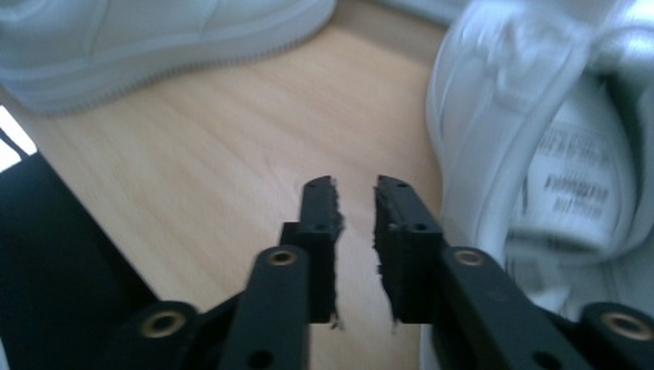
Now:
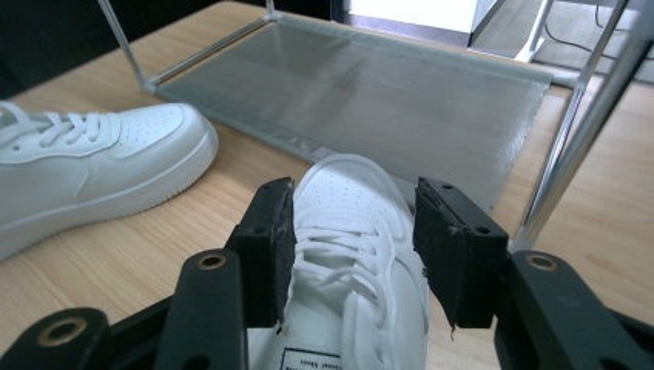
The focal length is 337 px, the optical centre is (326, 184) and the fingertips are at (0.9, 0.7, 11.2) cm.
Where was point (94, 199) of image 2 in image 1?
[220, 29]
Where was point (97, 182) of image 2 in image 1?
[226, 6]
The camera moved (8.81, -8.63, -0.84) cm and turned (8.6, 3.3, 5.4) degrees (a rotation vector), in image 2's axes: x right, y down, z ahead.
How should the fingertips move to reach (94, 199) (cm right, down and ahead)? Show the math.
Match in image 1: (220, 29)
Lens distortion: small
Corrected for the turn = (220, 29) rotated by (-8.6, -3.3, -5.4) degrees = (193, 95)
Disparity in y = 95 - 199 = -104 px
Pixels from centre = 95 - 184 = -89 px
Depth = (focal length · move down - pixels from centre · move ahead) / disparity = (337 · (-8.63) - (-89) · (-0.84)) / (-104) = (-2908.31 - 74.76) / (-104) = -2983.07 / (-104) = 28.7 cm
Right of the camera ≈ -20.0 cm
Down from the camera ≈ 1.3 cm
From the fingertips = (right, down, depth) - fingertips = (-20.0, 1.3, 28.7) - (0.9, 0.7, 11.2) = (-20.9, 0.6, 17.5) cm
Would closing now pinch that exact spot? no
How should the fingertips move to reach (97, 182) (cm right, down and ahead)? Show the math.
Match in image 1: (226, 6)
Lens distortion: small
Corrected for the turn = (226, 6) rotated by (-8.6, -3.3, -5.4) degrees = (198, 74)
Disparity in y = 74 - 182 = -108 px
Pixels from centre = 74 - 184 = -110 px
Depth = (focal length · move down - pixels from centre · move ahead) / disparity = (337 · (-8.63) - (-110) · (-0.84)) / (-108) = (-2908.31 - 92.4) / (-108) = -3000.71 / (-108) = 27.8 cm
Right of the camera ≈ -19.1 cm
Down from the camera ≈ -0.2 cm
From the fingertips = (right, down, depth) - fingertips = (-19.1, -0.2, 27.8) - (0.9, 0.7, 11.2) = (-20.0, -0.9, 16.6) cm
Would closing now pinch that exact spot? no
